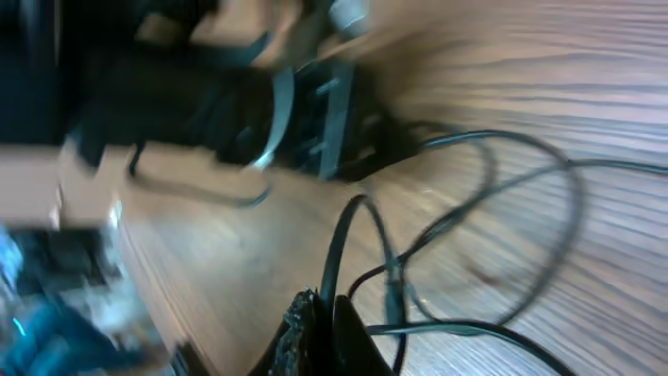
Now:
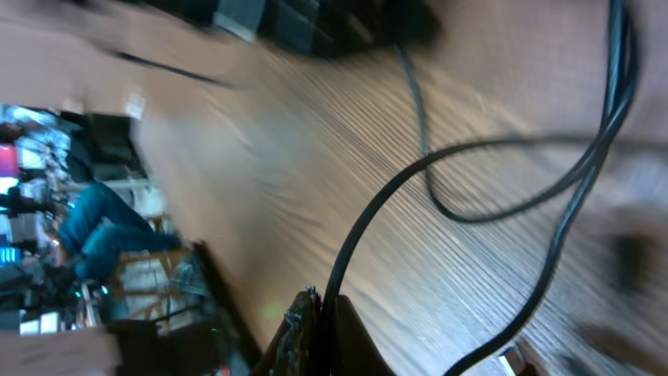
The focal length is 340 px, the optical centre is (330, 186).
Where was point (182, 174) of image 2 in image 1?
[164, 274]
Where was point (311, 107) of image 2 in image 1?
[293, 203]
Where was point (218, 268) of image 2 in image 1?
[204, 368]
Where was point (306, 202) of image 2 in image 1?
[293, 287]
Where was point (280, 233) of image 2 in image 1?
[269, 320]
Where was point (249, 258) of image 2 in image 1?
[238, 351]
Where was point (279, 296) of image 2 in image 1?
out of view
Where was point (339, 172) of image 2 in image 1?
[322, 257]
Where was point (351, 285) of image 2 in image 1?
hidden
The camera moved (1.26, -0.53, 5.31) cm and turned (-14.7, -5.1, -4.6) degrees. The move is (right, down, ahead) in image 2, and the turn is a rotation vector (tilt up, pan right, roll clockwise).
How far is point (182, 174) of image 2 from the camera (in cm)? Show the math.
In image 1: (164, 274)
Lens distortion: small
Without the rotation = (164, 274) rotated by (14.7, 5.1, 4.6) degrees = (201, 172)
Parallax in x = 201 - 182 = 19 px
Pixels from centre = 201 - 330 = -129 px
Depth = (focal length * move right - pixels from centre * move ahead) / parallax = (340 * 1.26 - (-129) * 5.31) / 19 = (428.4 - (-684.99)) / 19 = 1113.39 / 19 = 58.6 cm
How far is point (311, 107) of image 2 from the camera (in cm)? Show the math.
In image 1: (293, 203)
Lens distortion: small
Without the rotation = (293, 203) rotated by (14.7, 5.1, 4.6) degrees = (325, 113)
Parallax in x = 325 - 311 = 14 px
Pixels from centre = 325 - 330 = -5 px
Depth = (focal length * move right - pixels from centre * move ahead) / parallax = (340 * 1.26 - (-5) * 5.31) / 14 = (428.4 - (-26.55)) / 14 = 454.95 / 14 = 32.5 cm
